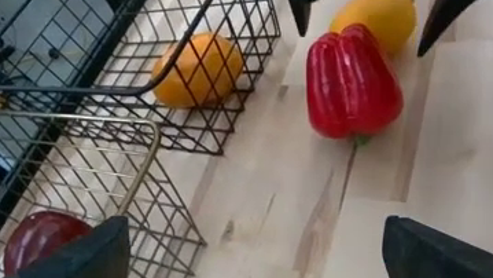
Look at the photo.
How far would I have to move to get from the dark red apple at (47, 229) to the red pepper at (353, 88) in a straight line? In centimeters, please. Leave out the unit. 25.4
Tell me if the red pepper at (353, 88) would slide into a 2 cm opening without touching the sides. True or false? False
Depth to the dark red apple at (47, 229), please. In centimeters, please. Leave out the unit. 34.8
